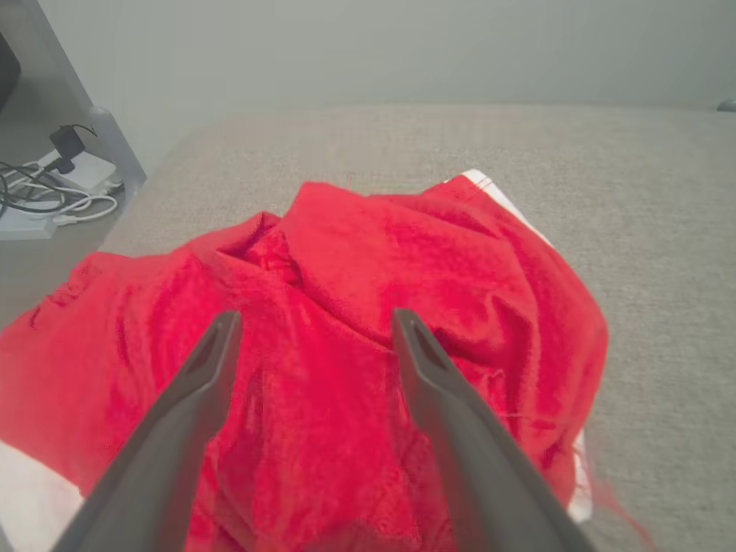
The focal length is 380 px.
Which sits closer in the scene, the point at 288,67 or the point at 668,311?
the point at 668,311

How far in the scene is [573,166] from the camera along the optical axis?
0.810 ft

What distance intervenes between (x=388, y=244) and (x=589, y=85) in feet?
1.851

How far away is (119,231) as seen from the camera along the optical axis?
0.248 meters

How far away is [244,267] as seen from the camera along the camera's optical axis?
131mm

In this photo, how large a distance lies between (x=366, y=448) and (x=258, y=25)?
1.845ft

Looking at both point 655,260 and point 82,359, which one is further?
point 655,260

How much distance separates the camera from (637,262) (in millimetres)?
193

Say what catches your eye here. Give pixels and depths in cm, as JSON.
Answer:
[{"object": "power strip", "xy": [18, 215], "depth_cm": 76.0}]

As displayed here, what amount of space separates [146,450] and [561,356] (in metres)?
0.119

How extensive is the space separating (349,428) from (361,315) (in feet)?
0.116

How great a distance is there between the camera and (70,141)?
868mm

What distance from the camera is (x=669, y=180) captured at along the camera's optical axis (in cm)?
23.5

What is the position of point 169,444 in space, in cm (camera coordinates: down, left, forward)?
(2.8, 3.3, 5.8)

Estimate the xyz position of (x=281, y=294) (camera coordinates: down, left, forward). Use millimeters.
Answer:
(7, 30, 128)

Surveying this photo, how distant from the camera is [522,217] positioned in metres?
0.208

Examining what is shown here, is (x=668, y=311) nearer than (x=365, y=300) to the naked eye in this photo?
No

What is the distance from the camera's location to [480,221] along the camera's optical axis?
154 mm
